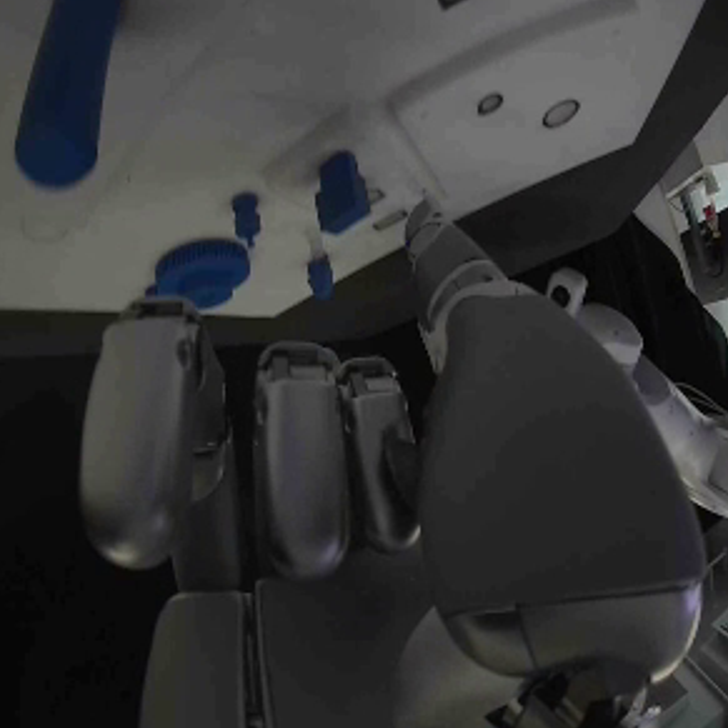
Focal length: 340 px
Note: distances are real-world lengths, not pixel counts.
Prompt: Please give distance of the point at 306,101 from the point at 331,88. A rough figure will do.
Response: 1 cm

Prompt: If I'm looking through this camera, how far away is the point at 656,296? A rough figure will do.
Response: 101 cm

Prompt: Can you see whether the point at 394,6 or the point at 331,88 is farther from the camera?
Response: the point at 331,88

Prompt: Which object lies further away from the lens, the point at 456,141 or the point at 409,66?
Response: the point at 456,141

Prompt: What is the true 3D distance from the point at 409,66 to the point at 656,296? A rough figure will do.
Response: 147 cm

